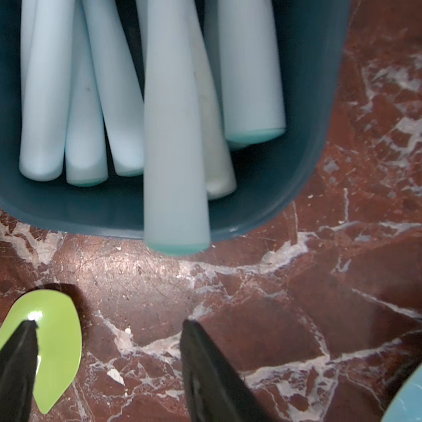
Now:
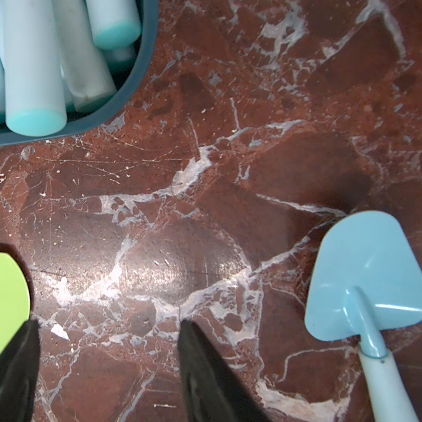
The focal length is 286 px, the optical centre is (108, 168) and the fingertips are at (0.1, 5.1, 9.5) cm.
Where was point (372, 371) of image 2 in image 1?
out of view
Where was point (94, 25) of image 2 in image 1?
[231, 121]
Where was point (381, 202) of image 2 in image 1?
out of view
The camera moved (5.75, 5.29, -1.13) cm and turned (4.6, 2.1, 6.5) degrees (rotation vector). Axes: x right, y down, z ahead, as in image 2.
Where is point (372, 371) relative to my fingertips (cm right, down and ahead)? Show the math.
Same point in image 1: out of view, so can't triangulate
Depth by eye: about 18.9 cm
Right of the camera: about 17.6 cm
Down from the camera: about 12.6 cm
Offset = (right, down, depth) - fingertips = (17.6, 12.6, 18.9) - (0.1, 5.1, 9.5) = (17.5, 7.5, 9.4) cm
Would the fingertips close on that exact spot? no
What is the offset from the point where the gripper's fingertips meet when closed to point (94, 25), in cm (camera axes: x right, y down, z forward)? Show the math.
Same point in image 1: (231, 121)
Lens distortion: small
Without the rotation = (231, 121) rotated by (-4.6, -2.1, -6.5) degrees = (213, 132)
Parallax in x = 213 - 94 = 119 px
Pixels from centre = 213 - 108 = 105 px
Depth = (focal length * move right - pixels from centre * move ahead) / parallax = (286 * 5.75 - 105 * (-1.13)) / 119 = (1644.5 - (-118.65)) / 119 = 1763.15 / 119 = 14.8 cm
Right of the camera: about -0.7 cm
Down from the camera: about -6.9 cm
Offset = (right, down, depth) - fingertips = (-0.7, -6.9, 14.8) - (0.1, 5.1, 9.5) = (-0.8, -12.0, 5.3) cm
Would the fingertips close on that exact spot? no
